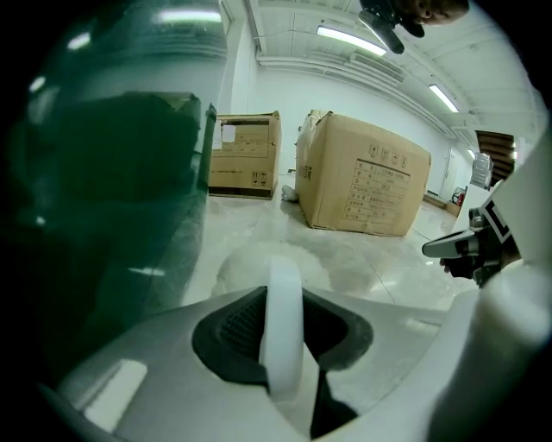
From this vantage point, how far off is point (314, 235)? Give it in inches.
19.2
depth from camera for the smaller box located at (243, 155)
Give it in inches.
28.4
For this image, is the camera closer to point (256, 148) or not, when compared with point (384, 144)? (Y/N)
N
